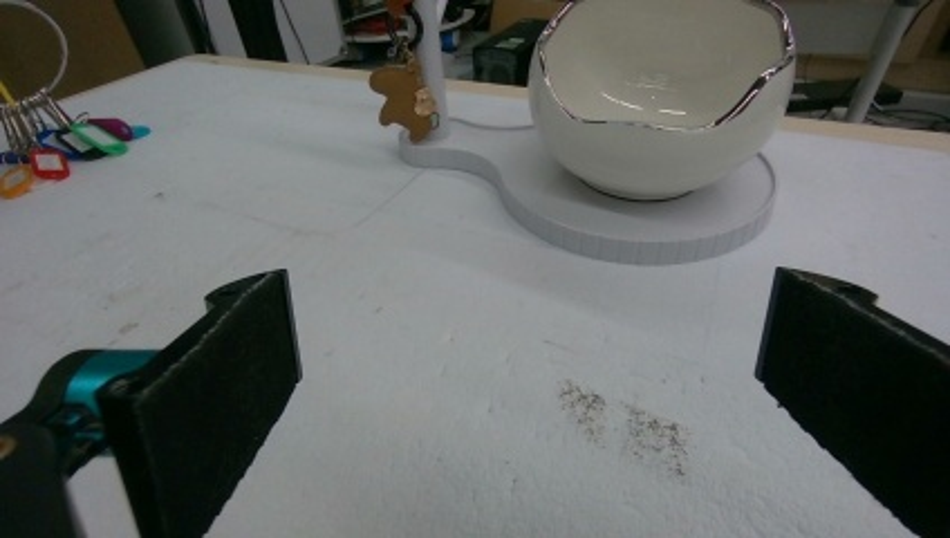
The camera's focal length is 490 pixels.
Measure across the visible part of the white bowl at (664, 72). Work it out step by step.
Real size ~ 12.3 cm
Opposite edges: (532, 99), (787, 99)
Size in the image = 787 - 532 = 255 px
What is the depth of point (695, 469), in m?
0.171
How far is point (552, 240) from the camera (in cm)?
27.4
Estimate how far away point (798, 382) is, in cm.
8.3
